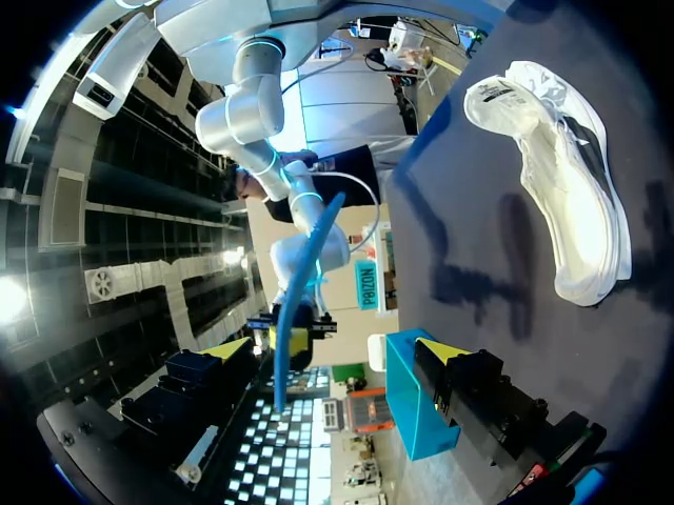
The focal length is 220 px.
[request] What's the depth to the surface at (x=305, y=422)? Measure in metres.
[reply] around 5.84 meters
[request] Tell me how far it is between the surface at (x=305, y=422) and the surface at (x=417, y=200). Measure in metres.
[reply] around 7.73 meters
[request] Where along the depth axis is the surface at (x=371, y=417), counting from the camera? Measure in metres.
[reply] around 2.92 meters
[request] Which is at less depth: the surface at (x=457, y=224) or the surface at (x=256, y=423)?
[reply] the surface at (x=457, y=224)
[request] So which is further, the surface at (x=325, y=439) or the surface at (x=417, y=200)?
[reply] the surface at (x=325, y=439)
[request] What distance is the surface at (x=342, y=325) from the camera at? Measure in metres.
[reply] around 2.59 meters
